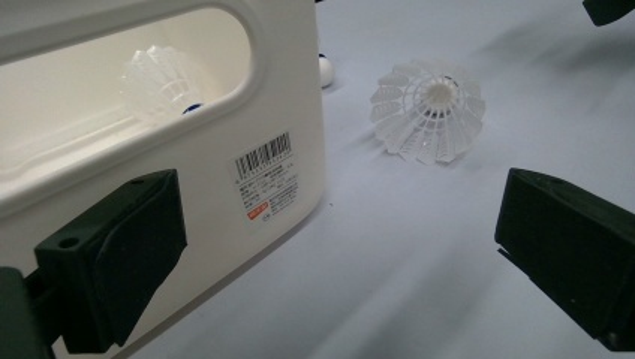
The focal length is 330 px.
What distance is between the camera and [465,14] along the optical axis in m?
0.42

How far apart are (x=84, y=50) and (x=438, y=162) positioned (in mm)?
291

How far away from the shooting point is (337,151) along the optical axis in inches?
8.71

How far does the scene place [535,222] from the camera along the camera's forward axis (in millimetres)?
77

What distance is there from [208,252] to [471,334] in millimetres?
107

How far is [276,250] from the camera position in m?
0.16

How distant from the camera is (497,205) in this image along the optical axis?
6.69 inches

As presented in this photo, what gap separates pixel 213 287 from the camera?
0.15m

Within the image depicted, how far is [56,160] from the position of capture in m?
0.25

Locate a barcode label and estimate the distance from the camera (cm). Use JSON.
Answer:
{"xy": [265, 175], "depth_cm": 13.3}

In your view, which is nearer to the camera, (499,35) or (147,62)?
(147,62)

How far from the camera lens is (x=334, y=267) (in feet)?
0.50

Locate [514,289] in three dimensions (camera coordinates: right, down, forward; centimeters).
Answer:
(8.2, 4.6, 13.5)

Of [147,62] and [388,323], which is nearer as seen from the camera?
[388,323]

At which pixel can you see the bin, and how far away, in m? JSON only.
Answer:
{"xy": [276, 90], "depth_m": 0.118}

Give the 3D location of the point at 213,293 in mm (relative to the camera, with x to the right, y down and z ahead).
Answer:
(-48, 52, 149)

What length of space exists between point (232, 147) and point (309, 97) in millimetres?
40

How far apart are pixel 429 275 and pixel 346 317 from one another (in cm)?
4.1

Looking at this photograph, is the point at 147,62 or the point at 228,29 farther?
the point at 147,62
